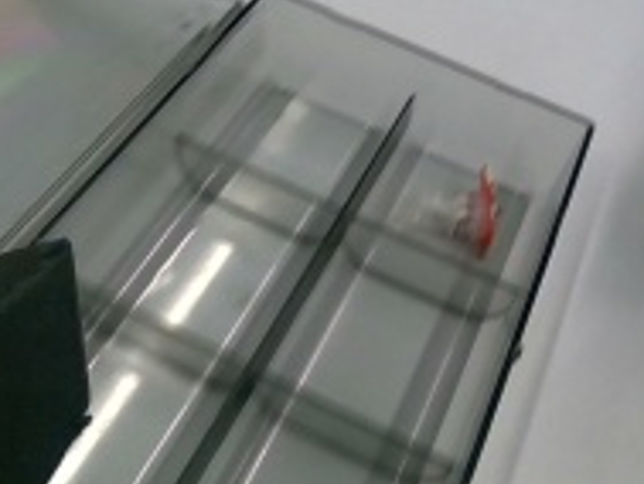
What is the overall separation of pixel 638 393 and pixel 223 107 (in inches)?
6.84

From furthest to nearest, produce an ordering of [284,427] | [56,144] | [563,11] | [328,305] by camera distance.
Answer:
[563,11] > [56,144] > [328,305] > [284,427]

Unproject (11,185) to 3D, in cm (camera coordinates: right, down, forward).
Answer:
(-10.2, -1.9, 25.3)

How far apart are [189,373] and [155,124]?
0.08 m

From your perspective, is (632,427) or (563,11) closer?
(632,427)

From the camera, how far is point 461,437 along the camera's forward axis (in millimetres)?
221

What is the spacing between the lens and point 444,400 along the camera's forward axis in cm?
22.7

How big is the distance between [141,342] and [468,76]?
5.30 inches

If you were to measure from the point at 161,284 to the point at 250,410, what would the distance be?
1.99 inches

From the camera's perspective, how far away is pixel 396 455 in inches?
8.52

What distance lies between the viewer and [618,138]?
0.30 meters

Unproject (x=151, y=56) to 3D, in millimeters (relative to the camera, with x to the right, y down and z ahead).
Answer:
(-64, -71, 285)

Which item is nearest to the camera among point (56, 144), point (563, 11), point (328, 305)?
point (328, 305)

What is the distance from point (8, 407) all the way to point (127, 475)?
0.458 feet

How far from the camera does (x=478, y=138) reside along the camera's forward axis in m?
0.26

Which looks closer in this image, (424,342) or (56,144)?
(424,342)

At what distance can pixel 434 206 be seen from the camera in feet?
0.87

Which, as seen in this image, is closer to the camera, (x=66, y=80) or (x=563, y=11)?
(x=66, y=80)

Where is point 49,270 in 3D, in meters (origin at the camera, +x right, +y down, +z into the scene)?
(-0.029, 0.003, 0.082)

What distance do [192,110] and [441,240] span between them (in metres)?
0.10

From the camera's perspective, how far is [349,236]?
0.25m

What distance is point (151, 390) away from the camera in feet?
0.72

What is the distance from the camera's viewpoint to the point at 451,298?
0.24m
